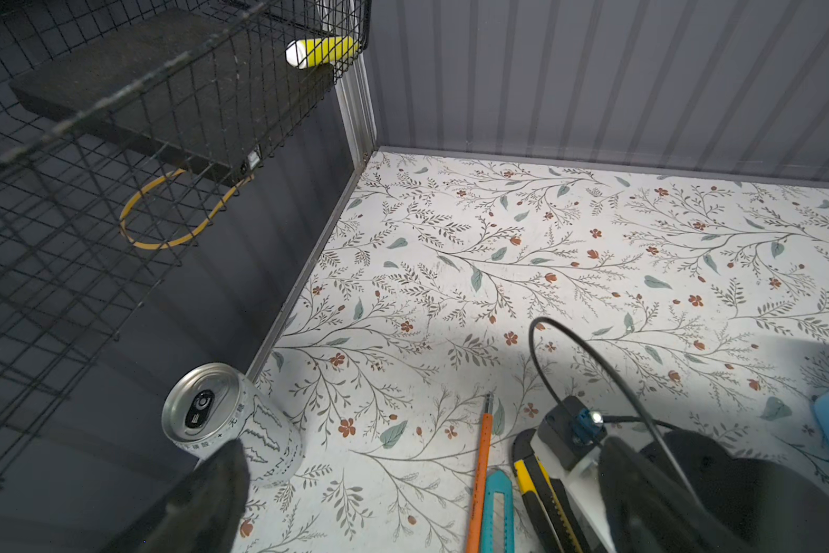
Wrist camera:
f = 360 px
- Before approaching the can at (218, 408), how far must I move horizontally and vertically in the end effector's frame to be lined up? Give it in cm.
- 14.2 centimeters left, 11.6 centimeters down.
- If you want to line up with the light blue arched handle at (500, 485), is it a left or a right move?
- Right.
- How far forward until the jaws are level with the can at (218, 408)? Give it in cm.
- Around 12.1 centimeters.
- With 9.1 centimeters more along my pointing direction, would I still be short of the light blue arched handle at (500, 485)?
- Yes.
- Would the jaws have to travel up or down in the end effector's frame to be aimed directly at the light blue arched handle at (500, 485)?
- Down.
